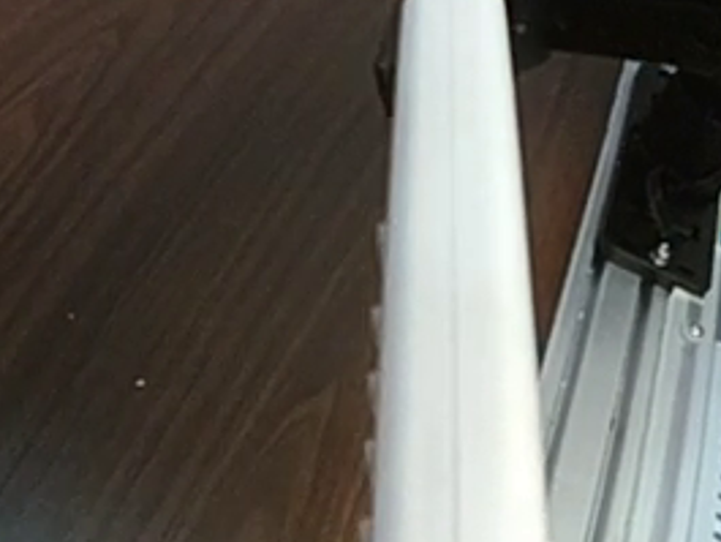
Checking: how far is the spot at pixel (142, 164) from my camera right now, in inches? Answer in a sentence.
The camera sees the spot at pixel (142, 164) at a depth of 17.0 inches.

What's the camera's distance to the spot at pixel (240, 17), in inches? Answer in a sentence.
The spot at pixel (240, 17) lies at roughly 20.4 inches from the camera.

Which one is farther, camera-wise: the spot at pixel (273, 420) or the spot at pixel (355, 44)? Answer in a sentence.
Looking at the spot at pixel (273, 420) and the spot at pixel (355, 44), the one further back is the spot at pixel (355, 44).

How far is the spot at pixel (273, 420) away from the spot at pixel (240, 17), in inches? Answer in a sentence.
A string stretched from the spot at pixel (273, 420) to the spot at pixel (240, 17) would measure 10.2 inches.

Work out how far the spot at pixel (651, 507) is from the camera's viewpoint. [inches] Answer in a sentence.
The camera is separated from the spot at pixel (651, 507) by 15.2 inches.

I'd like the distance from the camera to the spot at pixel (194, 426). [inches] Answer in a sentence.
The distance from the camera to the spot at pixel (194, 426) is 14.0 inches.

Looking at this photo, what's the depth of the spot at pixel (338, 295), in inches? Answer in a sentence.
The spot at pixel (338, 295) lies at roughly 16.4 inches from the camera.

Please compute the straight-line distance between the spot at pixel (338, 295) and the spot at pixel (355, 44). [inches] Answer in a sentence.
In the real scene, the spot at pixel (338, 295) and the spot at pixel (355, 44) are separated by 7.3 inches, point to point.

